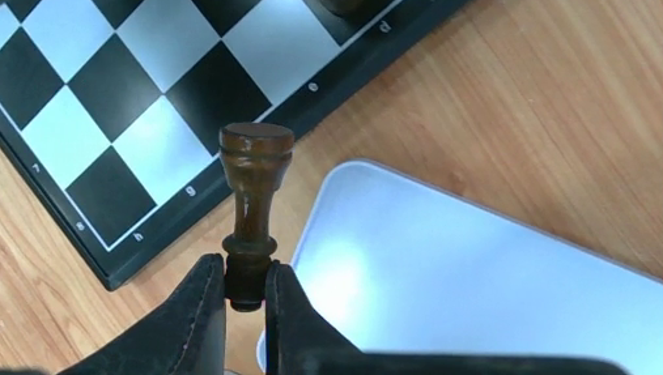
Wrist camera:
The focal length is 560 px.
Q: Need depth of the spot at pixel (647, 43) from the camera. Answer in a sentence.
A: The camera is separated from the spot at pixel (647, 43) by 20.0 centimeters.
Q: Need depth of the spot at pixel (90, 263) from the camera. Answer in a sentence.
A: The camera is separated from the spot at pixel (90, 263) by 23.3 centimeters.
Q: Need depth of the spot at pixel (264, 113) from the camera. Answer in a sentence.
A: The camera is separated from the spot at pixel (264, 113) by 20.9 centimeters.
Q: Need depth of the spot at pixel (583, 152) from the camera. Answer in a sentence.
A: The camera is separated from the spot at pixel (583, 152) by 20.9 centimeters.
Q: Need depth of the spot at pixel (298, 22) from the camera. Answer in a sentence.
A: The camera is separated from the spot at pixel (298, 22) by 20.1 centimeters.
